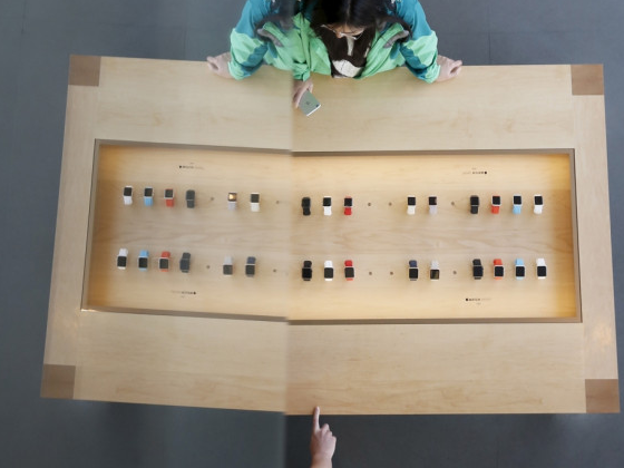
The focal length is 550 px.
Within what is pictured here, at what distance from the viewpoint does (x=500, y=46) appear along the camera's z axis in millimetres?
2727

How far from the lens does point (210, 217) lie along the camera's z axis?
0.62 meters

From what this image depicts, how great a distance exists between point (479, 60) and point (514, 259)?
3.80ft

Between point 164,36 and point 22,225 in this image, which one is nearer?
point 22,225

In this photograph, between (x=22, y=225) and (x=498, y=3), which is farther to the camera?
(x=498, y=3)

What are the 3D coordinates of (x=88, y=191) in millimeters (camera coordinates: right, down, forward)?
(-228, -44, 571)

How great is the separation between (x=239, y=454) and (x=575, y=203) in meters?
1.79

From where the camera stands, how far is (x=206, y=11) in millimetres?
532

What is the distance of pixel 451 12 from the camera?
9.00ft

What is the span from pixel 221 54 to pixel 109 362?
335 millimetres

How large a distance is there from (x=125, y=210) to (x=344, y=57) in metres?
1.22

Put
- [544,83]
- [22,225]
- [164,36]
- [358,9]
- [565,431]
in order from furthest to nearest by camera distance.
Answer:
[565,431]
[544,83]
[358,9]
[164,36]
[22,225]

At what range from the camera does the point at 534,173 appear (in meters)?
2.10

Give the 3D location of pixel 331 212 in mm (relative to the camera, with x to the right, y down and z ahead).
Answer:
(75, -83, 2101)

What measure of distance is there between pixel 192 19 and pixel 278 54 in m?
0.55

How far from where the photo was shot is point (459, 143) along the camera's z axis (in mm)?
2008

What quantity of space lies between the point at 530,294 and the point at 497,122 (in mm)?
660

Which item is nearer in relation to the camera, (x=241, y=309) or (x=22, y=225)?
(x=22, y=225)

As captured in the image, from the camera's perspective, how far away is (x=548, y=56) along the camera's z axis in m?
2.72

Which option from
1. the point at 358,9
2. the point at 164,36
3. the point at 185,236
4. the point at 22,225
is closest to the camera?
the point at 22,225

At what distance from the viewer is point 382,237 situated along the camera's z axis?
2.09 metres

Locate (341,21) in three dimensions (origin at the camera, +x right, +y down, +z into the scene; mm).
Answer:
(76, -546, 1406)

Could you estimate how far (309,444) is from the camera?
2.60 m
